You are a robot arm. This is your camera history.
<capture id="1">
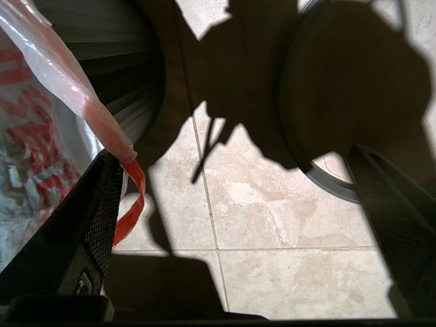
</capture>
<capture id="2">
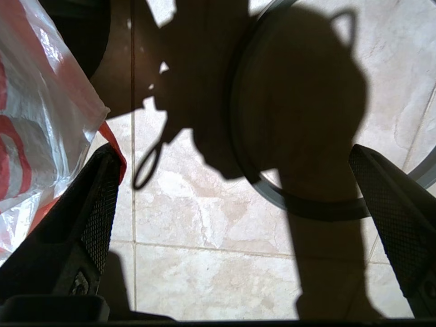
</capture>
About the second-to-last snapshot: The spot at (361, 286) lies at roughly 40.1 cm from the camera.
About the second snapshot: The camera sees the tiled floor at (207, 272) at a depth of 39.0 cm.
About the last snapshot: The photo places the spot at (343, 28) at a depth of 27.0 cm.
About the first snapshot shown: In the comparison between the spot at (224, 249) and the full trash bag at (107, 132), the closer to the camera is the full trash bag at (107, 132).
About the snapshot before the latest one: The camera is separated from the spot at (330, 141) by 32.6 cm.
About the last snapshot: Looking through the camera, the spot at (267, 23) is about 26.8 cm away.
